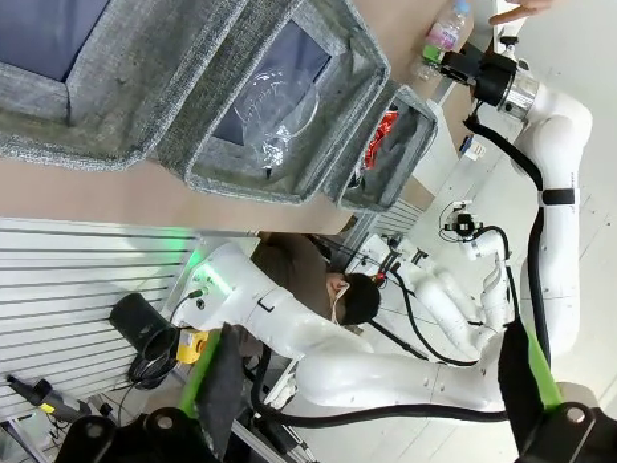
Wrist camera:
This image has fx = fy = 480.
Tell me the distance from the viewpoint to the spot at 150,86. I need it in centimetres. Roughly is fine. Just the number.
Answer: 33
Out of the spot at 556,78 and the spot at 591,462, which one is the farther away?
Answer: spot at 556,78
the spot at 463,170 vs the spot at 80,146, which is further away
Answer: spot at 463,170
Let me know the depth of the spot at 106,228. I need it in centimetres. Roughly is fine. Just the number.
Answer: 68
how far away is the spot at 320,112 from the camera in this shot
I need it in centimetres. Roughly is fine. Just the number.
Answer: 64
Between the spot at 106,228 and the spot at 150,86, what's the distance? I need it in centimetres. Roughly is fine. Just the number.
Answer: 41
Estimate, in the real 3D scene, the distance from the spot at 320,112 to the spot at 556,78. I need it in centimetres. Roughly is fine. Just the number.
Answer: 329
